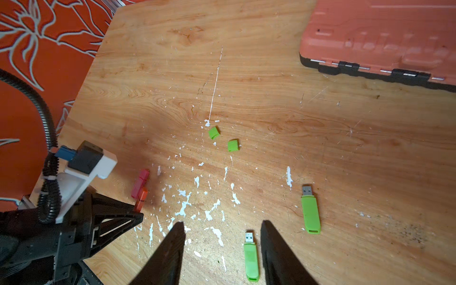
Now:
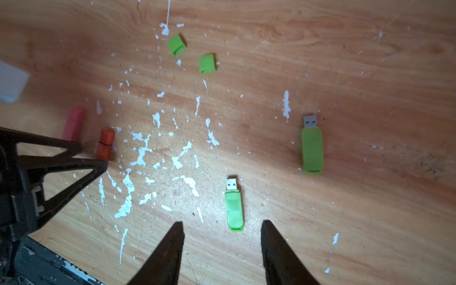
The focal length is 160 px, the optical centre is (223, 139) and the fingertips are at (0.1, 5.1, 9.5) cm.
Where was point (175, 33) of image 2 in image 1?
[213, 125]
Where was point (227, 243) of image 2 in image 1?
out of view
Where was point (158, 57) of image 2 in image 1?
[201, 139]
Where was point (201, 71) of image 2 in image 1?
[229, 150]
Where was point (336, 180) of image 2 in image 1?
[334, 242]
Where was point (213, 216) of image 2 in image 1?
[234, 265]
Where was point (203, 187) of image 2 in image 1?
[227, 238]
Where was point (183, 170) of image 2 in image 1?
[213, 222]
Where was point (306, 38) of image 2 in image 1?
[299, 132]
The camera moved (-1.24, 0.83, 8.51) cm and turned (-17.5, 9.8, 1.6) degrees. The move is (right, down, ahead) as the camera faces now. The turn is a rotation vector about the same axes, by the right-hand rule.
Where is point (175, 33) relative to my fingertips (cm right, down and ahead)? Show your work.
Match in image 1: (213, 125)
Lens distortion: small, but non-square pixels can throw off triangulation
Depth ≈ 20.3 cm
Right of the camera ≈ -6.0 cm
Down from the camera ≈ -12.5 cm
From the fingertips = (right, down, depth) − fingertips = (-6.0, -12.5, 20.3) − (0.1, 5.1, 9.5) = (-6.1, -17.6, 10.8) cm
Is that point where the fingertips would close? no
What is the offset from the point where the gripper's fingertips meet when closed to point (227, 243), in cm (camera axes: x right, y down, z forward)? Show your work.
Match in image 1: out of view, so can't triangulate
Depth ≈ 19.3 cm
Right of the camera ≈ 0.5 cm
Down from the camera ≈ 11.7 cm
From the fingertips = (right, down, depth) − fingertips = (0.5, 11.7, 19.3) − (0.1, 5.1, 9.5) = (0.4, 6.6, 9.8) cm
Is that point where the fingertips would close? no
